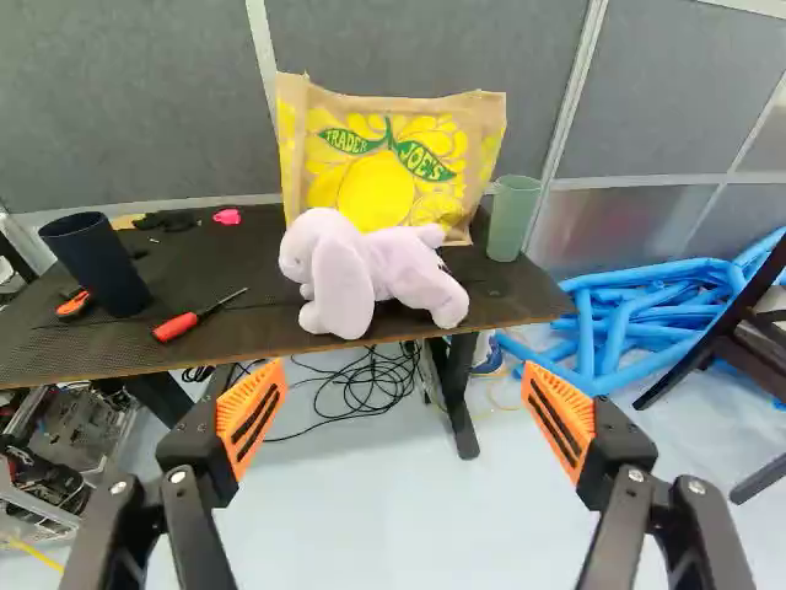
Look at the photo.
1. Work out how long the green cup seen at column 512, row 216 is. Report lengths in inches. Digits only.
7
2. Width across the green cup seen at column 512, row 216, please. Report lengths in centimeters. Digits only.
8
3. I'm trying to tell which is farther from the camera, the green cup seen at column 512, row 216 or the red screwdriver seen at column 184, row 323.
green cup
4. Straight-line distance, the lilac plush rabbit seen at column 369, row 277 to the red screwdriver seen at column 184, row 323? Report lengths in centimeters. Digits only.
33
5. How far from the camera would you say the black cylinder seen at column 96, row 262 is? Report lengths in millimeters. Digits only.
458
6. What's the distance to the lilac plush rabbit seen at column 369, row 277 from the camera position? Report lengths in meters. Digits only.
0.43
